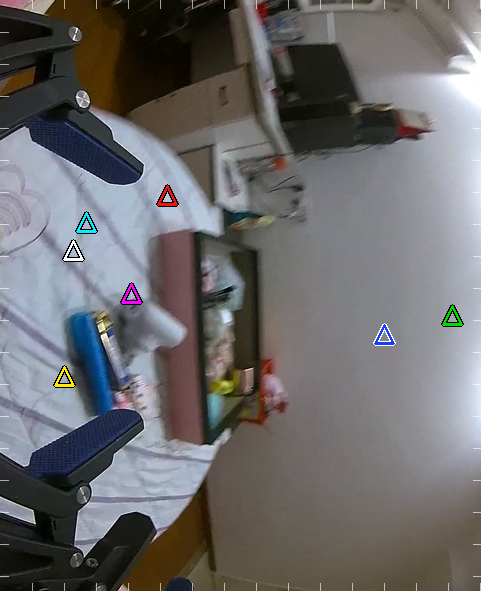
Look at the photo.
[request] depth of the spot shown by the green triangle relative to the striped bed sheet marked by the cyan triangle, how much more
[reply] 36.9 inches
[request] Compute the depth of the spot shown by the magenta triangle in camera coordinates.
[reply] 10.7 inches
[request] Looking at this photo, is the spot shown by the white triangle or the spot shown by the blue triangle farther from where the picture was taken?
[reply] the spot shown by the blue triangle
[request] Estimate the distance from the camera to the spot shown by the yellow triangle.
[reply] 7.3 inches
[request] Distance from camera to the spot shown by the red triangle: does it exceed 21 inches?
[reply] no
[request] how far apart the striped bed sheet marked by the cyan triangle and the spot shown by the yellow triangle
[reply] 5.4 inches
